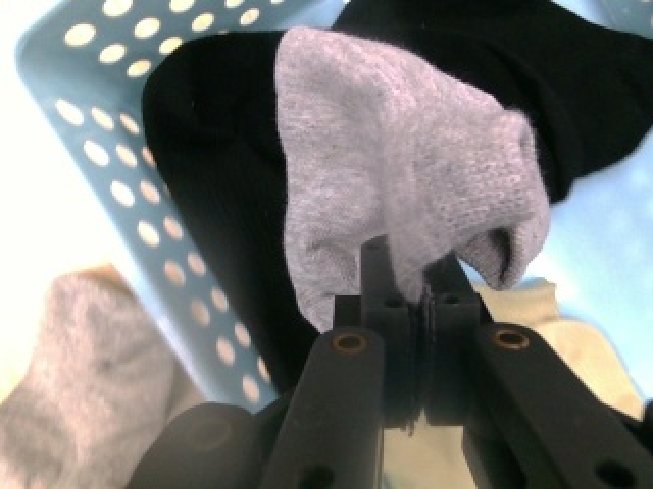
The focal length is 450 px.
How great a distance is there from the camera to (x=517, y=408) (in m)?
0.055

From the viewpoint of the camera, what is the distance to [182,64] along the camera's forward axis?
162mm

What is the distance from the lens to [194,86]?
168 millimetres

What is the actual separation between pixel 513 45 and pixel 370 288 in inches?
5.48

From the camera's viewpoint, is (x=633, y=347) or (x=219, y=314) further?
(x=633, y=347)

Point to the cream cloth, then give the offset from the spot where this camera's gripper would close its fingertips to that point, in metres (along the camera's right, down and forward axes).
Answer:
(570, 337), offset (0.090, 0.035, 0.077)

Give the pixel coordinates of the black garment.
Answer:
[227, 174]

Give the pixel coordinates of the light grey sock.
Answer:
[394,174]

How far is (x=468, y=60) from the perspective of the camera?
0.173 m

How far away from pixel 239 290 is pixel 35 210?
0.127m

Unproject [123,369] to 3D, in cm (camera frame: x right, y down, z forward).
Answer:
(-9.3, 5.8, 21.3)

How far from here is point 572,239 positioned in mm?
190

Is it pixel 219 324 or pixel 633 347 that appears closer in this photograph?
pixel 219 324

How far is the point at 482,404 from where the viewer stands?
71 millimetres

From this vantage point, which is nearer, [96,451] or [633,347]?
[633,347]

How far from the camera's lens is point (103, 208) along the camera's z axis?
0.430 feet

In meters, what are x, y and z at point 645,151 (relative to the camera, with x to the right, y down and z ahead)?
(0.140, -0.041, 0.182)

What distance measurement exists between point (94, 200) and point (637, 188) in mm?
210

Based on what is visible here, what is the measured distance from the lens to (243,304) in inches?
6.47

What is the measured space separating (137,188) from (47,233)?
4.11 inches
